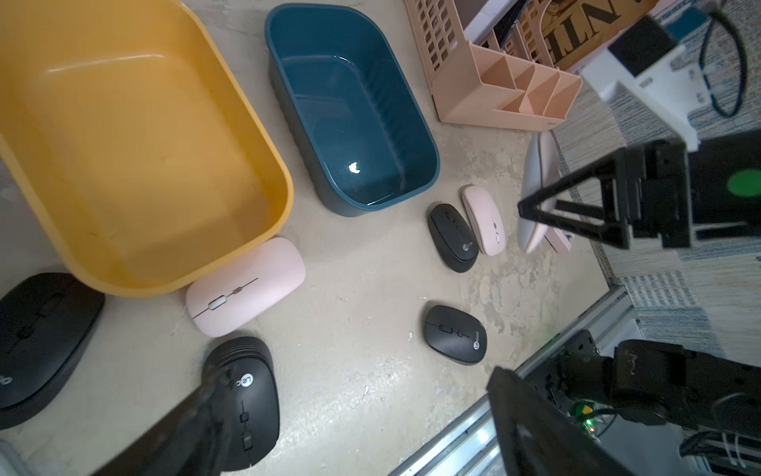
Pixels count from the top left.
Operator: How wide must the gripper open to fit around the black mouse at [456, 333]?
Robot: ~5.7 centimetres.
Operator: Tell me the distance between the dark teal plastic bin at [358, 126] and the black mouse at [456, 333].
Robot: ~29.1 centimetres.
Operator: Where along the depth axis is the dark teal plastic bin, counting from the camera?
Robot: ~37.7 centimetres.
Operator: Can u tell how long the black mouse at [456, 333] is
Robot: ~8.6 centimetres.
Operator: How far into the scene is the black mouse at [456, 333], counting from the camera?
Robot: ~33.7 centimetres.
